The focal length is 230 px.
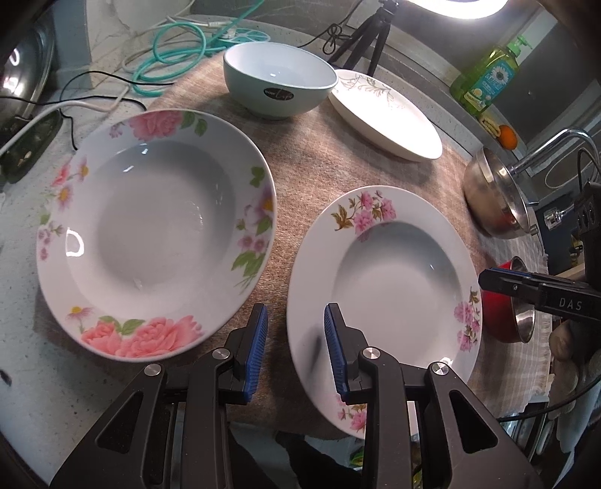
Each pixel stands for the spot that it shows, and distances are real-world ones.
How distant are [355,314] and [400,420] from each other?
11.5 centimetres

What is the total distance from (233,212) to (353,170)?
0.127m

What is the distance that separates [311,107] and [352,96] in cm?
14.2

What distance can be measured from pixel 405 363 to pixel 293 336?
0.109 meters

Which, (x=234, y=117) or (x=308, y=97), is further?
(x=234, y=117)

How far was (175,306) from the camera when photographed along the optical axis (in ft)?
0.390

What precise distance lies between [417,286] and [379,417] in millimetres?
162

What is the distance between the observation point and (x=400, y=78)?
0.364 m

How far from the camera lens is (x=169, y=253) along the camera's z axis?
0.460 feet

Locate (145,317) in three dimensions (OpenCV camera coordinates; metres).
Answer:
(-0.088, 0.039, 0.109)

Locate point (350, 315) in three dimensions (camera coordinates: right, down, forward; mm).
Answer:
(38, 47, 158)

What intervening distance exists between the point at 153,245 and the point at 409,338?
0.691 feet

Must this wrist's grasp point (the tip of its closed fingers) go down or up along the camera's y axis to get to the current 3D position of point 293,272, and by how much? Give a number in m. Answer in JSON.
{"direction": "up", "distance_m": 0.022}

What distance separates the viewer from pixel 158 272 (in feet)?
0.438

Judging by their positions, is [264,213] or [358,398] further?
[264,213]

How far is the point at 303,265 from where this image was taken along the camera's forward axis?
5.36 inches

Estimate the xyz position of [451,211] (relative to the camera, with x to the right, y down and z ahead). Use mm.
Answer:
(201, -50, 248)

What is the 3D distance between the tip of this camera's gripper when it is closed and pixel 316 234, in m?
0.048

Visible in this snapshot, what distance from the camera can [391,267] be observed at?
183 millimetres

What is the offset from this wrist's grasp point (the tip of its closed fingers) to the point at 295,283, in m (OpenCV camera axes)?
(0.000, -0.016, 0.000)

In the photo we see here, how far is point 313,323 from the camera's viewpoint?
12.9 centimetres

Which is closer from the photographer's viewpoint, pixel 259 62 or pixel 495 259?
pixel 259 62

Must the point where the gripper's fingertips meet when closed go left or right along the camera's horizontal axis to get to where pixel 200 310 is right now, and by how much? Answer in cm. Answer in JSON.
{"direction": "left", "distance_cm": 5.1}

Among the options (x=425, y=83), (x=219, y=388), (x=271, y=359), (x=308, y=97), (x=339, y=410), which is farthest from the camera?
(x=425, y=83)

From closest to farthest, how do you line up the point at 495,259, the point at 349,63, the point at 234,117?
the point at 234,117 → the point at 495,259 → the point at 349,63

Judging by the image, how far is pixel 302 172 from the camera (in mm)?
196

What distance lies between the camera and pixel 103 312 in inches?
3.91
